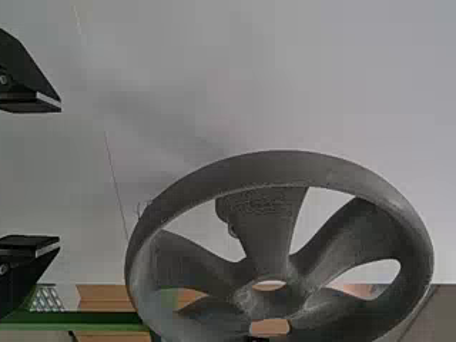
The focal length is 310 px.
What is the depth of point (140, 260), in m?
0.301
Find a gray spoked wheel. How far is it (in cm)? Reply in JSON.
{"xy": [257, 183], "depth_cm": 22.4}
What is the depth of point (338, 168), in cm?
22.6
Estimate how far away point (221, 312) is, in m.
0.364
